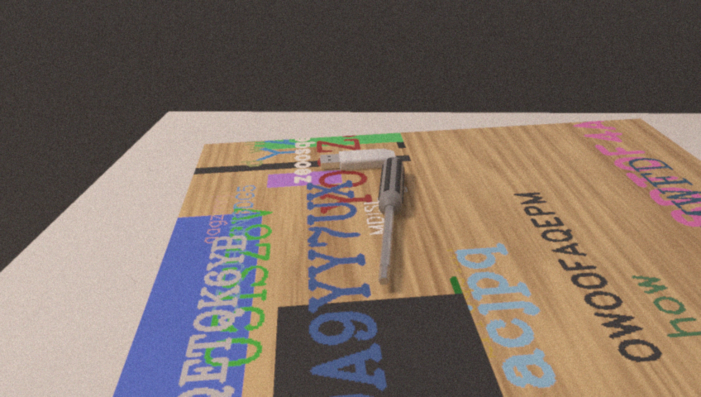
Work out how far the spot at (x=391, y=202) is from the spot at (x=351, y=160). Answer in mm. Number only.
64
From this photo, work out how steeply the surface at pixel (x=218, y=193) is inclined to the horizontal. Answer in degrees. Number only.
0
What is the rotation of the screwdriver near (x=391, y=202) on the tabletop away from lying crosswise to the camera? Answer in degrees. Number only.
84
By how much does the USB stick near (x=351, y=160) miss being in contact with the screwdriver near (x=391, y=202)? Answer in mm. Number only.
7
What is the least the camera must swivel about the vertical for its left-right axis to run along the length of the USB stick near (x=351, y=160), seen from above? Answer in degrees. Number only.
4
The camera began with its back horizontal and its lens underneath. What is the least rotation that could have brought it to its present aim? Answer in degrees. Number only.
61
